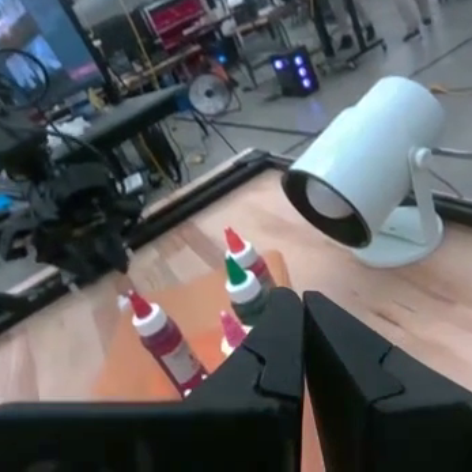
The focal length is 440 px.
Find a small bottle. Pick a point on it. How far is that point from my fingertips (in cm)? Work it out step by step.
Where the fingertips would meet: pixel (302, 308), depth ≈ 10.9 cm
Small bottle: pixel (165, 343), depth ≈ 39.4 cm
Ahead = object depth - fingertip depth = 39.4 - 10.9 = 28.5 cm
Right of the fingertips ≈ -9.4 cm
Down from the fingertips ≈ 8.0 cm
Distance = √(ahead² + right² + down²) = √(28.5² + (-9.4)² + 8.0²) = 31.1 cm
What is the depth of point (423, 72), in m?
3.861
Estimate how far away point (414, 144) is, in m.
0.413
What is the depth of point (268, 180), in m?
0.827
